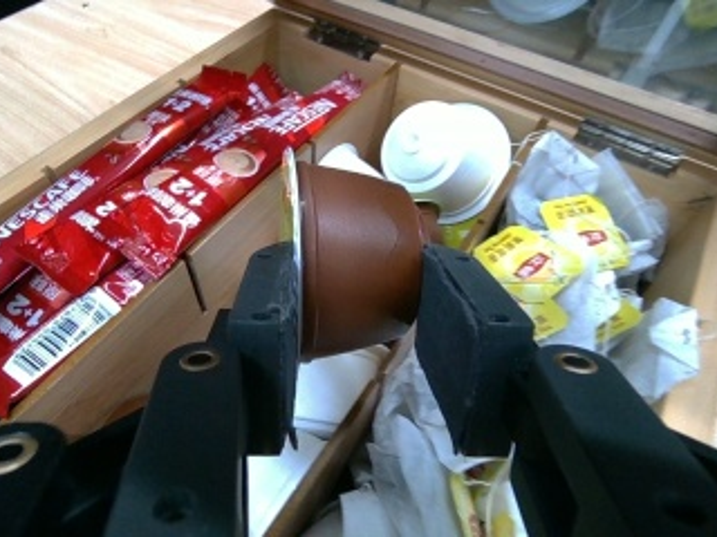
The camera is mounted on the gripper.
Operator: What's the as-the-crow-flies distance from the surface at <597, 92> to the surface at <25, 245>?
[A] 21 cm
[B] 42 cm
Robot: [A]
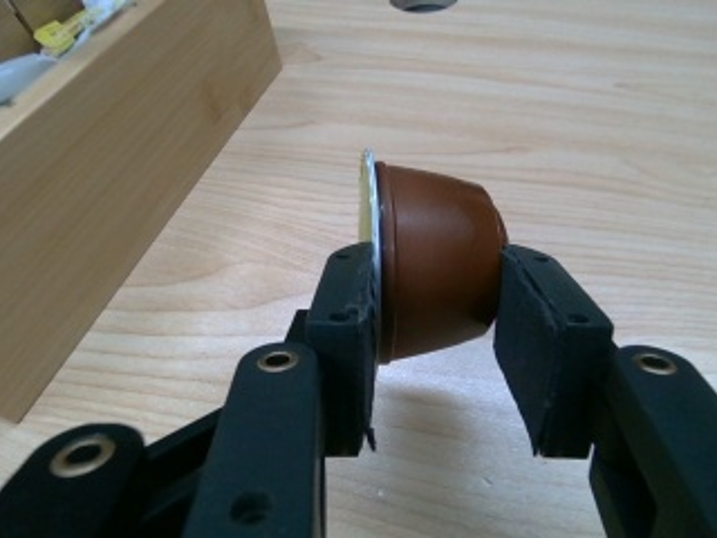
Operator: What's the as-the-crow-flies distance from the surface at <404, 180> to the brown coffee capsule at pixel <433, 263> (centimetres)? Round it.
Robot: 2 cm
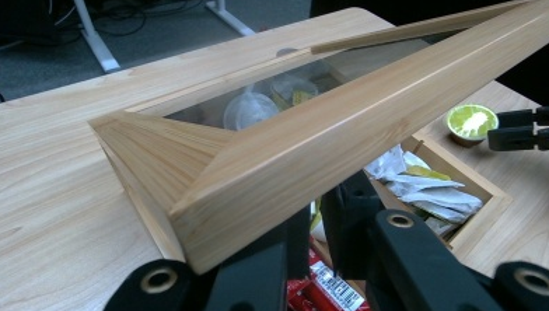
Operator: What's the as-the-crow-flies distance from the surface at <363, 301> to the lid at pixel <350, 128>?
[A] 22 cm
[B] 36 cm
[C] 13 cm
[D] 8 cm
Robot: [C]
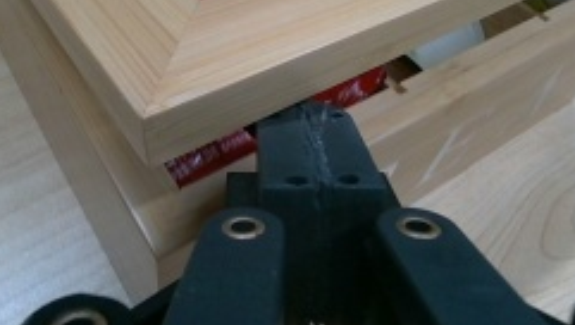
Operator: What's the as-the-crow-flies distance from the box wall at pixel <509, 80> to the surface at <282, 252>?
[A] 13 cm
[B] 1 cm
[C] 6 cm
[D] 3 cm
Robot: [A]
